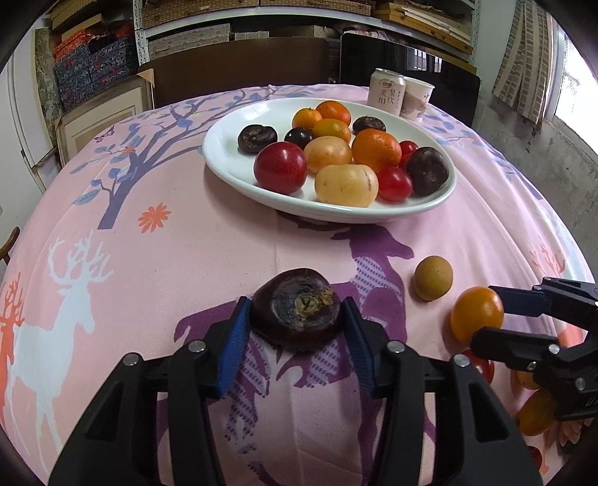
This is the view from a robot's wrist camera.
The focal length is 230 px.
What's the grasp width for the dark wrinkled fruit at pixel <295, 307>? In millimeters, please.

~44 millimeters.

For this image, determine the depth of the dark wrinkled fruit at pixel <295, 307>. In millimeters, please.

~107 millimeters.

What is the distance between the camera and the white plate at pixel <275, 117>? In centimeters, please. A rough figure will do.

~26 centimeters.

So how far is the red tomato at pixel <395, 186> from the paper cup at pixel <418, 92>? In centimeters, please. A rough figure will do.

~31 centimeters.

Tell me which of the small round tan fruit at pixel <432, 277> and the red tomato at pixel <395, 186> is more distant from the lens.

The red tomato.

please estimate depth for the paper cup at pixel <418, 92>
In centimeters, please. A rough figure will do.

~31 centimeters.

